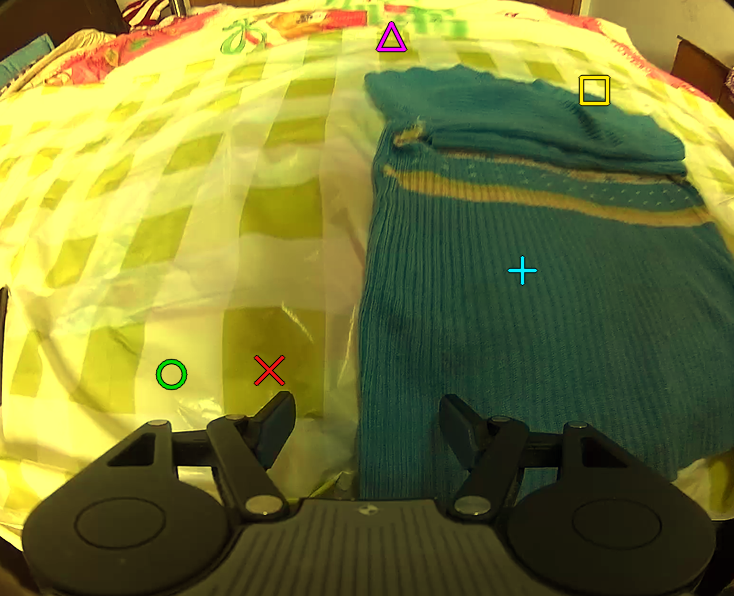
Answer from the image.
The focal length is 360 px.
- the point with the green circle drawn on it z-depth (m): 0.164
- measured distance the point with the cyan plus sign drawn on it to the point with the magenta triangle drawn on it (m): 0.500
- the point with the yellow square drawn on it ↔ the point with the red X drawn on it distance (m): 0.562
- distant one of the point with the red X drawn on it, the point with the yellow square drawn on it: point with the yellow square drawn on it
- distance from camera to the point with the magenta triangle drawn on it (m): 0.464
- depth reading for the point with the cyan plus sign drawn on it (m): 0.185
